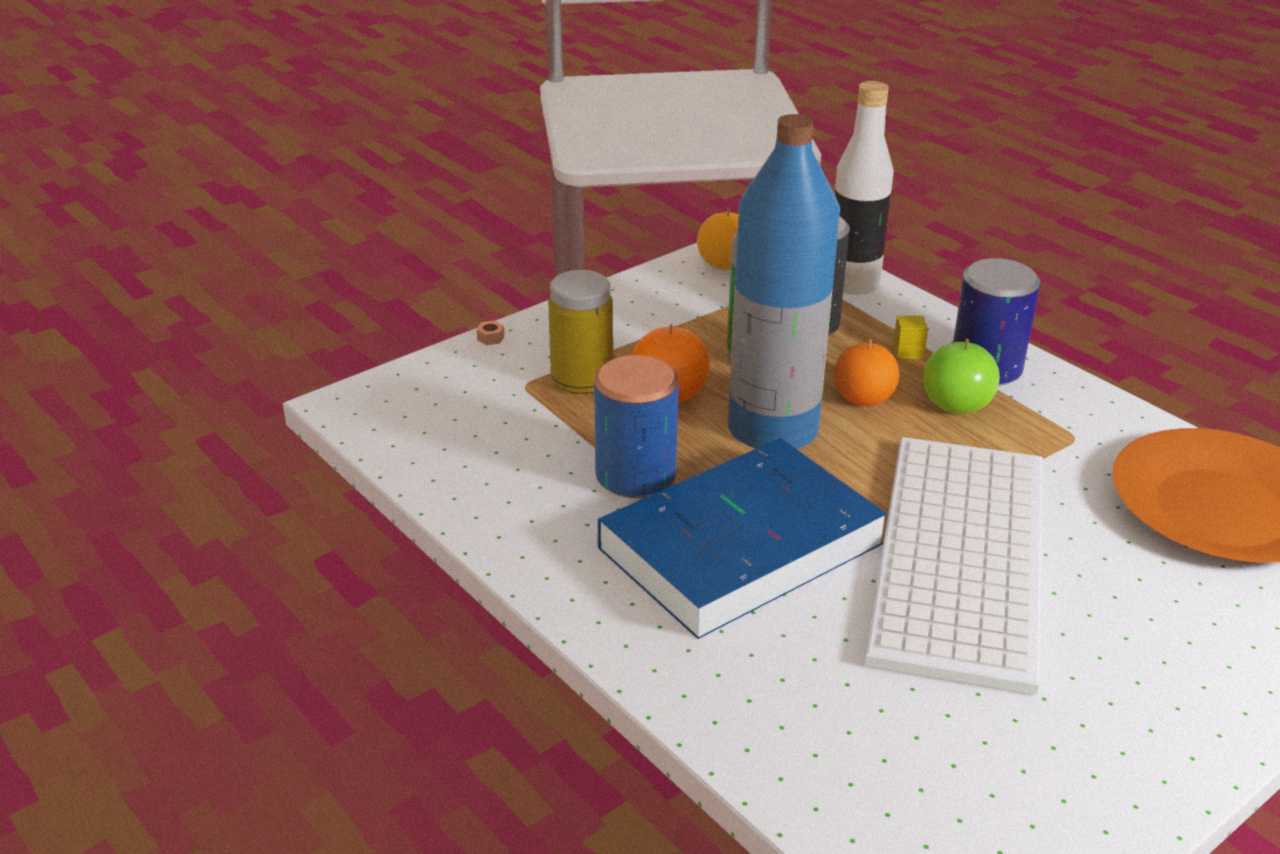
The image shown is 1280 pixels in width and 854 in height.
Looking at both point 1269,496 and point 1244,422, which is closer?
point 1269,496

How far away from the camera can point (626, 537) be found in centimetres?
117.4

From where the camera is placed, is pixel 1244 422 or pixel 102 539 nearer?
pixel 102 539

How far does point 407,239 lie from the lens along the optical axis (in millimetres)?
3056

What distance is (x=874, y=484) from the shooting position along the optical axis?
4.236 feet

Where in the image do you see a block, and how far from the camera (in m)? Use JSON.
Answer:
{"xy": [910, 337], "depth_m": 1.453}

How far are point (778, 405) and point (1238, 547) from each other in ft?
1.36

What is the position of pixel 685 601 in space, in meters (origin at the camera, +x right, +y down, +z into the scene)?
(0.036, 0.138, 1.122)

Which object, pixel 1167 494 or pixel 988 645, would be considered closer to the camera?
pixel 988 645

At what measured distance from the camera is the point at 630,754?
6.097ft

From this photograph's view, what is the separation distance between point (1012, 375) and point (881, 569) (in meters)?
0.35

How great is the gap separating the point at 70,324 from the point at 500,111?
1315 millimetres

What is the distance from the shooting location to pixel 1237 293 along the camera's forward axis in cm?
288.3

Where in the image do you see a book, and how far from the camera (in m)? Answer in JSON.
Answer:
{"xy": [739, 535], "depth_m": 1.177}

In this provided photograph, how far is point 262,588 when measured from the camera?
212.3 cm

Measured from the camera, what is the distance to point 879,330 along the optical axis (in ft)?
4.97

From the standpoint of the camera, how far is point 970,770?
1013mm

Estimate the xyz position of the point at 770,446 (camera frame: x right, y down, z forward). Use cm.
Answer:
(11.8, 1.8, 128.2)

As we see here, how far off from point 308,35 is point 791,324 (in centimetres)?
322.5
